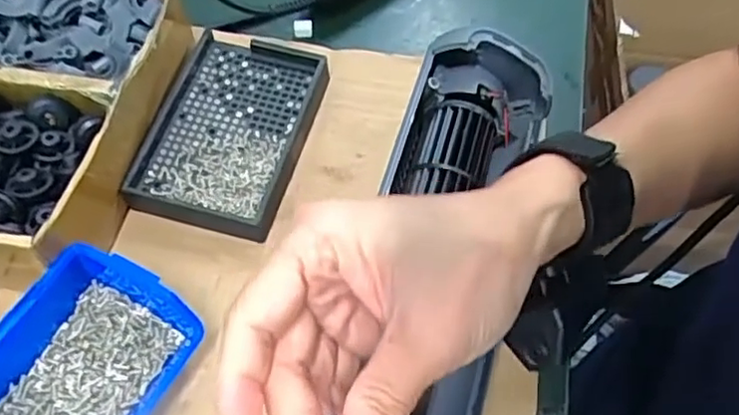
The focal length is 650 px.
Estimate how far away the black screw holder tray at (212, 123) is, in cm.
43.1
